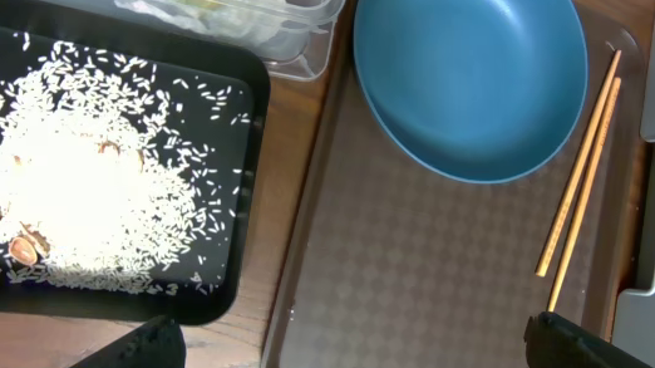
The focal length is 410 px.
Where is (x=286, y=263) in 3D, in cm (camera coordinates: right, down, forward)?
(-3.1, 6.1, 31.8)

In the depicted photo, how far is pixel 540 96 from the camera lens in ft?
1.140

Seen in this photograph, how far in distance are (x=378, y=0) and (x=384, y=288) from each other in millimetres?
234

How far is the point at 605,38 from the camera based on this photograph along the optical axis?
0.391 metres

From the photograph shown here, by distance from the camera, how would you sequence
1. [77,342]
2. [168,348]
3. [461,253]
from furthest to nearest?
[461,253] → [77,342] → [168,348]

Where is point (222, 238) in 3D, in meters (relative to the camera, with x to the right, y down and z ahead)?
(-0.078, 0.041, 0.311)

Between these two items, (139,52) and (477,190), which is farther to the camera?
(477,190)

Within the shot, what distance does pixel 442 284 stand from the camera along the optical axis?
0.342m

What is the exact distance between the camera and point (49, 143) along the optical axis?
0.293 meters

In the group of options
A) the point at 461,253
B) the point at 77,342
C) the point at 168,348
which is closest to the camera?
the point at 168,348

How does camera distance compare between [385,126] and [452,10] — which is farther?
[452,10]

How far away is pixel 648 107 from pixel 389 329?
1.125 feet

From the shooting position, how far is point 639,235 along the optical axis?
38.5 cm

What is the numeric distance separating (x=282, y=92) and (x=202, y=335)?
0.641 ft

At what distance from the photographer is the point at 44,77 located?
0.969ft

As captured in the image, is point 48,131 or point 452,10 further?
point 452,10

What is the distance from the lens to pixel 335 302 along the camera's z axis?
32.4 cm

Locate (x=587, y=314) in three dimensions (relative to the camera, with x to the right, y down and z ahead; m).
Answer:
(0.247, 0.124, 0.367)

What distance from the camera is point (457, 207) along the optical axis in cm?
35.0

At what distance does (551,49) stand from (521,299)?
8.77 inches

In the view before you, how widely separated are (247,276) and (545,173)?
281 mm

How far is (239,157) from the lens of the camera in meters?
0.318

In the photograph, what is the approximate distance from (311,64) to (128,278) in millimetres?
210
